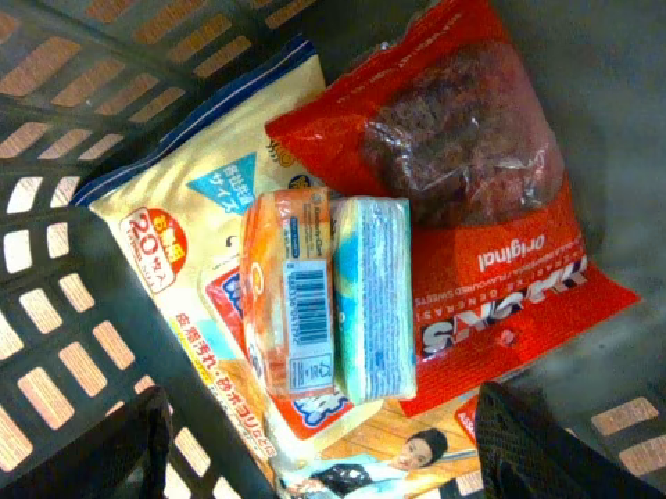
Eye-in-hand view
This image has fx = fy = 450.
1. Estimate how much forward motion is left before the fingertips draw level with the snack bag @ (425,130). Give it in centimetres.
11.5 centimetres from the fingertips.
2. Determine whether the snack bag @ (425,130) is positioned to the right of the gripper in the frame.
Yes
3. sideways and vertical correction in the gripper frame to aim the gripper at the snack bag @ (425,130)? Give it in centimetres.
The gripper should go 4.0 centimetres right and 3.6 centimetres up.
